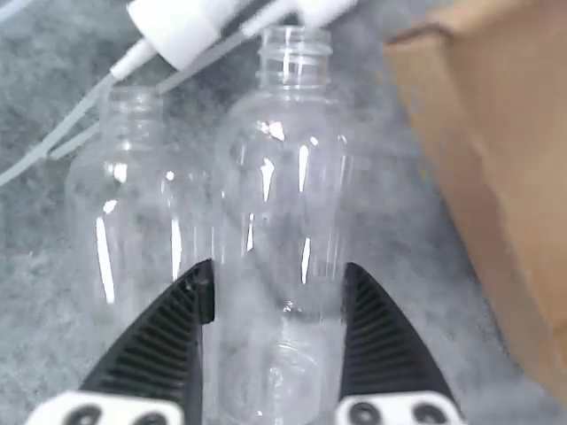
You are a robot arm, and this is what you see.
Question: Compared with the surface at <145, 374>, is the surface at <490, 56> farther from the camera? (yes/no)
Answer: yes

Question: Depth of the surface at <221, 212> from the viewer, in centimeters?
Answer: 15.3 centimeters

Question: At what distance from the camera does the surface at <186, 166> appear, in centimeters?
Answer: 16.1 centimeters

Question: depth of the surface at <140, 146>
[centimeters]
Answer: 15.6 centimeters

Question: How far is the surface at <150, 123> from where the picture was taken, in centimeters?
Answer: 15.3 centimeters

Question: Camera distance of the surface at <103, 178>, in centimeters?
Answer: 15.7 centimeters

